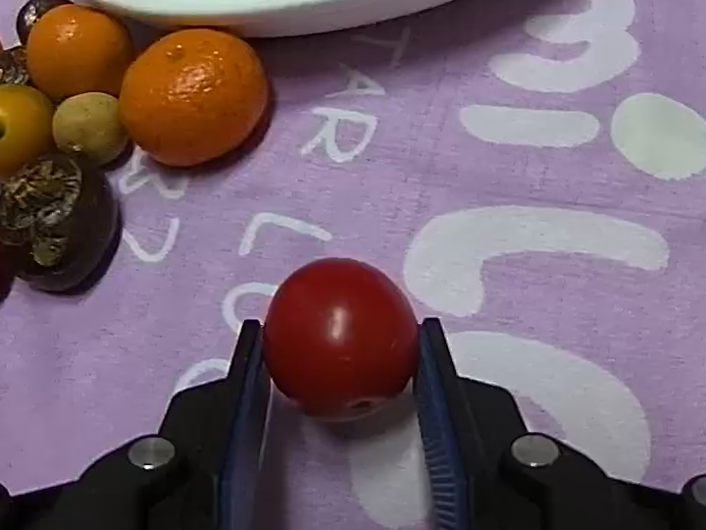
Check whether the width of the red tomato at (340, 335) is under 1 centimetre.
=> No
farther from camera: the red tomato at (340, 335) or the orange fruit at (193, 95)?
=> orange fruit
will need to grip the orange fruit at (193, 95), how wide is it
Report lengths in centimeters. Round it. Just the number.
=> 4
